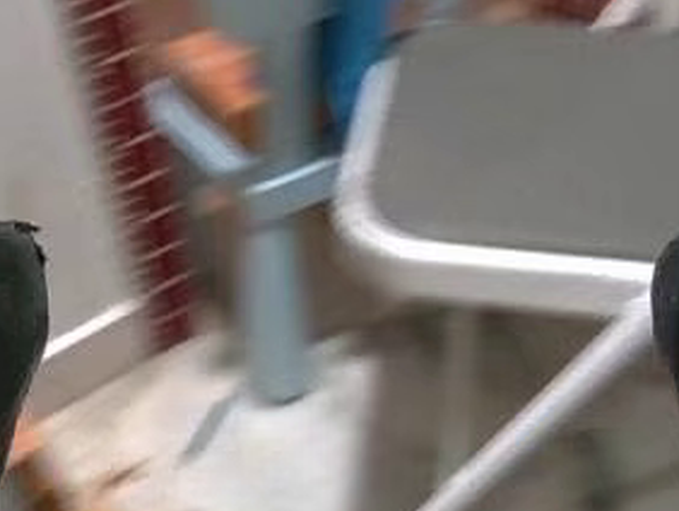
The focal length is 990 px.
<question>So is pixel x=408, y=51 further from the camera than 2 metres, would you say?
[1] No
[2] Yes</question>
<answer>[1]</answer>
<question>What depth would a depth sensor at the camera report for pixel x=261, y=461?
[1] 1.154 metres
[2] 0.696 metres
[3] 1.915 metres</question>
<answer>[1]</answer>
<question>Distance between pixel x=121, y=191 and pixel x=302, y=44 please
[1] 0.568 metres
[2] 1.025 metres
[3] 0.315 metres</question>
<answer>[3]</answer>
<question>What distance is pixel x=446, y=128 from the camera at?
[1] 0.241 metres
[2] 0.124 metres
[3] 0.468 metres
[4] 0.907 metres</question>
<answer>[4]</answer>
